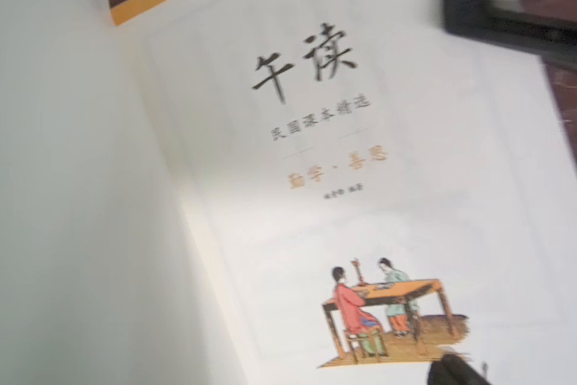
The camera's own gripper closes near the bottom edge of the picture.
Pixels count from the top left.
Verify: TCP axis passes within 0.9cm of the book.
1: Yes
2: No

2

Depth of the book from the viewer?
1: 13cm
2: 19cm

2

